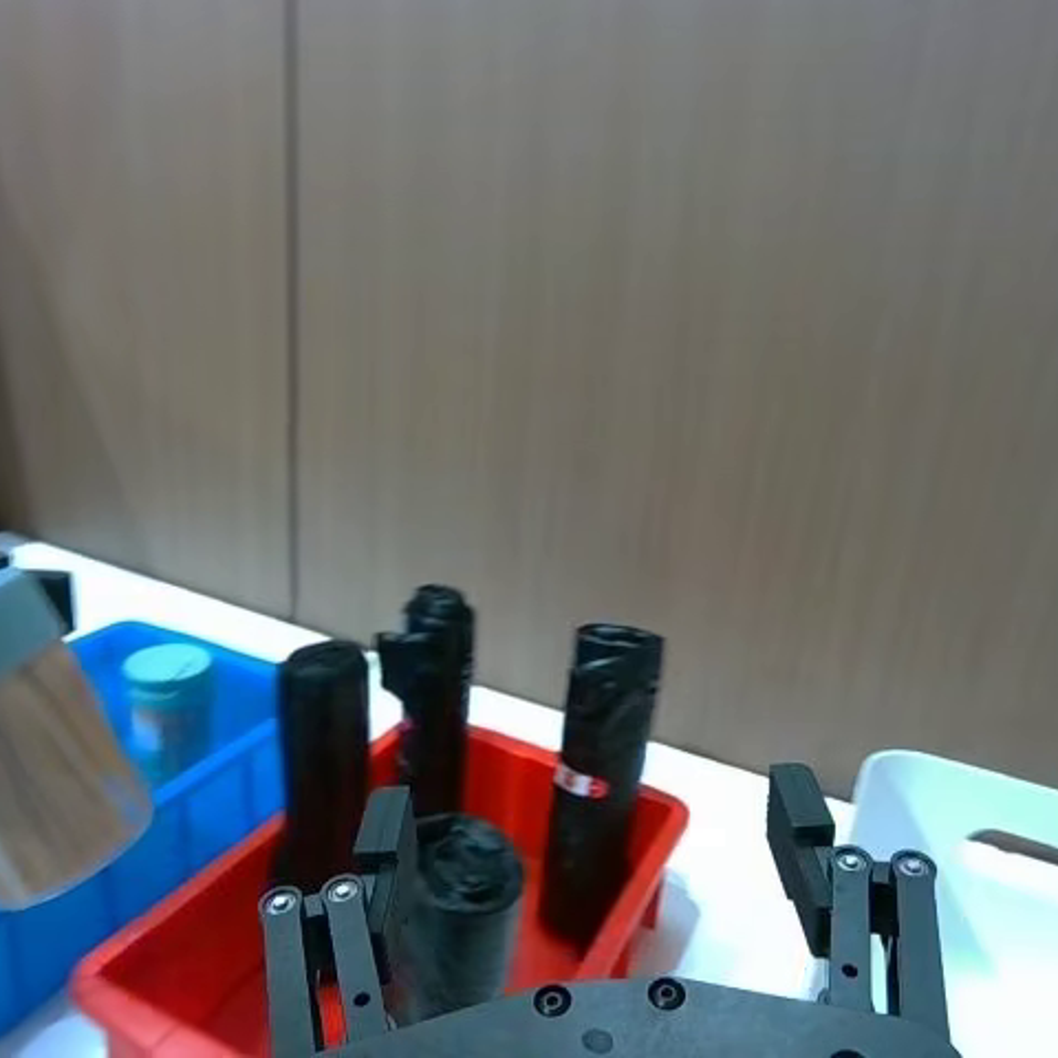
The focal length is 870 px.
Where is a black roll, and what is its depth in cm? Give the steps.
Location: (616, 671)
Edges: (557, 777), (635, 790)
Size in pixels = sqrt((635 - 557)**2 + (790 - 777)**2) = 79 px
Actual size ~ 4.0 cm
Depth = focal length * actual size / size in pixels = 870 * 4.0 / 79 = 44.1 cm
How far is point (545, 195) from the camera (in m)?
0.581
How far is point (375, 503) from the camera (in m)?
0.702
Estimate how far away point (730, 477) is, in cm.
58.0
